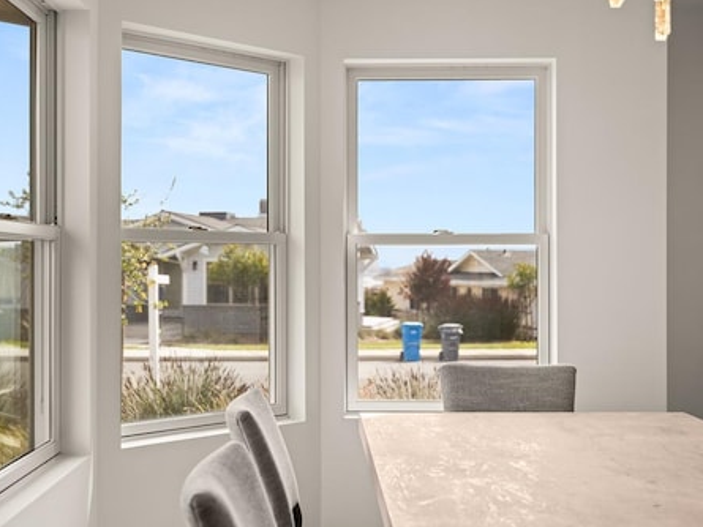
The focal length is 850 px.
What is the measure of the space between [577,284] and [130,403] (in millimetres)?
2013

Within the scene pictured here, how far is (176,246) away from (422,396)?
1.36m

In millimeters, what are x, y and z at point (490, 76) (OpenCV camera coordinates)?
(639, -864, 3969)

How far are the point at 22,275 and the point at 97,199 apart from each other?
1.60 ft

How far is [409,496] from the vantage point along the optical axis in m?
1.82

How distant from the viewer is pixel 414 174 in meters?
3.97

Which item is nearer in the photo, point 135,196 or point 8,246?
point 8,246

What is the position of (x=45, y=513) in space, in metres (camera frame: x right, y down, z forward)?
(-0.92, 0.75, 2.50)

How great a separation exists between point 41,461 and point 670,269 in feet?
10.1

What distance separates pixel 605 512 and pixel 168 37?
8.17 ft

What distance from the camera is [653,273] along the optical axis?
389 centimetres

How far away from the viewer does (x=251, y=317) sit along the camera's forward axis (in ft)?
12.0

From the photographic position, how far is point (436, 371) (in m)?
3.94

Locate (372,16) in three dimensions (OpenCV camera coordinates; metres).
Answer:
(0.09, -1.11, 3.82)

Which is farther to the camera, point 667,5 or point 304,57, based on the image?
point 304,57

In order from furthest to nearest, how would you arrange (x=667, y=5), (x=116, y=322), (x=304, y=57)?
(x=304, y=57)
(x=116, y=322)
(x=667, y=5)

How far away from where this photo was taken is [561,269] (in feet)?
12.7

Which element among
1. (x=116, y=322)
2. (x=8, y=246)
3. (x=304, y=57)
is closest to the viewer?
(x=8, y=246)

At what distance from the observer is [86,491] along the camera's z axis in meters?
2.90

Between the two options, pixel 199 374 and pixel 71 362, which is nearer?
pixel 71 362

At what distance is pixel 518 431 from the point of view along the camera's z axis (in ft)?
8.62

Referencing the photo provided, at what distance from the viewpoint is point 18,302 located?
2.64 m

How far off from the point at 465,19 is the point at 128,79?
5.03ft
